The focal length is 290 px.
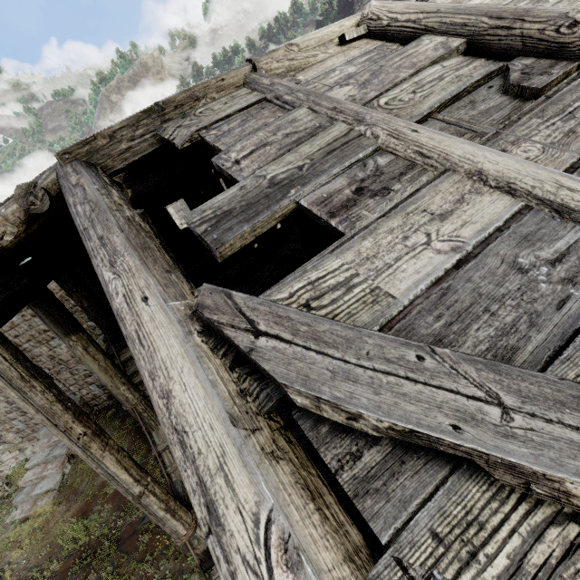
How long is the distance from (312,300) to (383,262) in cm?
52

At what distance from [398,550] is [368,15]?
5.73 m

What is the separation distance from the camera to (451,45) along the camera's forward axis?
3.31m

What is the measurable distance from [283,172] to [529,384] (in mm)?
2251

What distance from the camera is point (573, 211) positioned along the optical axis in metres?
1.75

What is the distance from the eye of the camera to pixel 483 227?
1849 millimetres

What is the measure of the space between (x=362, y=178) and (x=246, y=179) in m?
1.01

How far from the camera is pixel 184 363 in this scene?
60.4 inches

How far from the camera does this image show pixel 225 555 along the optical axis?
109 cm

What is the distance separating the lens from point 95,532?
1155 centimetres

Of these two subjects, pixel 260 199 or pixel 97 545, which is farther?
pixel 97 545

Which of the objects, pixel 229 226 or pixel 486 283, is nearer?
pixel 486 283

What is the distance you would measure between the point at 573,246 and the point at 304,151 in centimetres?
208

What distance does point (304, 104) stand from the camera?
3.13m

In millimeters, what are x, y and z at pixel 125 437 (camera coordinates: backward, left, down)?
(-14898, 8450, 7566)

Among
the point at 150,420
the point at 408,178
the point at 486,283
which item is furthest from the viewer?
the point at 150,420

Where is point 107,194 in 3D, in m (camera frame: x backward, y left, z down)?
(-2.81, 1.77, -0.93)

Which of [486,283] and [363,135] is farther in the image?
[363,135]

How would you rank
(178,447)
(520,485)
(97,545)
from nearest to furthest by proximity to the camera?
(520,485) → (178,447) → (97,545)

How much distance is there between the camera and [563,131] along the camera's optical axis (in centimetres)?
226

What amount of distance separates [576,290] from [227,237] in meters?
2.16

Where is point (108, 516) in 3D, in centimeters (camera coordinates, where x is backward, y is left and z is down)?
(-1194, 748, 931)

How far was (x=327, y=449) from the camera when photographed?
1267mm
